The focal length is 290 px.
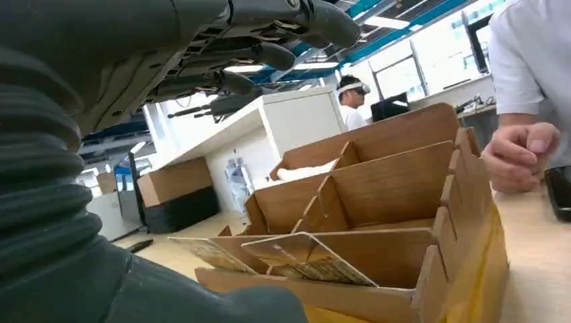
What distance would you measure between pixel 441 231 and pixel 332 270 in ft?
0.170

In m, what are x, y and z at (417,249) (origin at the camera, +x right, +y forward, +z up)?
(0.060, 0.139, -0.040)

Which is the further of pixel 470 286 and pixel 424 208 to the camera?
pixel 424 208

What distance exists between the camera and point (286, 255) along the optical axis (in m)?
0.141

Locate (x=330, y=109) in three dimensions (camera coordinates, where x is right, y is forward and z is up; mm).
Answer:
(92, 695, 138)

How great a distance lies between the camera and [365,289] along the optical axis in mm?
127

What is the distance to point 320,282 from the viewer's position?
0.147 m

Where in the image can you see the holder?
(390, 182)

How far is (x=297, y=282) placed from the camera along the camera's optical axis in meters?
0.158

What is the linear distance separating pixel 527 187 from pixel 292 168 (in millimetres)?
307

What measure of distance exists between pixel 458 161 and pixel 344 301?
10.1 cm

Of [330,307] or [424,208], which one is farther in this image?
[424,208]

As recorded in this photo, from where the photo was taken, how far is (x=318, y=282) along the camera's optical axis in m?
0.148

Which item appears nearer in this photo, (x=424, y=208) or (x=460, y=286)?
(x=460, y=286)

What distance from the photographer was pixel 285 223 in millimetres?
313

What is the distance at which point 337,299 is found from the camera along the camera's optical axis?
0.140 meters

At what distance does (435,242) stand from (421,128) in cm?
14.7

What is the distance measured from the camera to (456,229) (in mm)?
143
